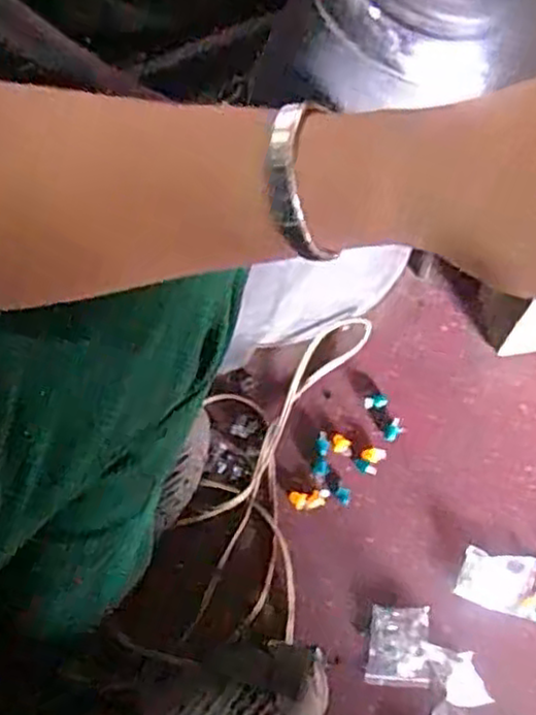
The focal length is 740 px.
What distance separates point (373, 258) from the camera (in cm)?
70.6

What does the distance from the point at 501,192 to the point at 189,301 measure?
198 mm

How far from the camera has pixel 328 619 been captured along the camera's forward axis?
2.276ft

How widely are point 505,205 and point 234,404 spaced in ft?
1.91

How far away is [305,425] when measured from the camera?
767 millimetres

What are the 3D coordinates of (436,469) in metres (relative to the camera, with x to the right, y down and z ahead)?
(0.174, 0.119, 0.749)

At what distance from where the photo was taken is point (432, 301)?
0.82 meters

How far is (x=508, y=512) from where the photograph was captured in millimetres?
729

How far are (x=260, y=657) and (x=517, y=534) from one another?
0.936 feet

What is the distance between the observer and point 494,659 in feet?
2.21

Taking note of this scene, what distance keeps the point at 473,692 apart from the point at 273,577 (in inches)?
8.74

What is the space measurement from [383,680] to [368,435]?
245mm

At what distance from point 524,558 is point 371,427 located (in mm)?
202

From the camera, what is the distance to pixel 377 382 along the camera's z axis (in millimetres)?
783

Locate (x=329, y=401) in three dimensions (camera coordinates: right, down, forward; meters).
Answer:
(0.065, 0.050, 0.774)

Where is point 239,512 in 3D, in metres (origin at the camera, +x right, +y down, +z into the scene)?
(-0.028, 0.161, 0.739)

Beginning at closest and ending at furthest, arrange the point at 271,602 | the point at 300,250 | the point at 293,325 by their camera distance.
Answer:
1. the point at 300,250
2. the point at 271,602
3. the point at 293,325

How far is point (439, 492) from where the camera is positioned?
74.0 centimetres

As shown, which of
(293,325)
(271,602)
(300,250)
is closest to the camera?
(300,250)

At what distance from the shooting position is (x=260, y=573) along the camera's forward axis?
716 mm

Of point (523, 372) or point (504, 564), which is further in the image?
point (523, 372)

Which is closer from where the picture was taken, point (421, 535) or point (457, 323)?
point (421, 535)

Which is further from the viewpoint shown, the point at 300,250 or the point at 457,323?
the point at 457,323
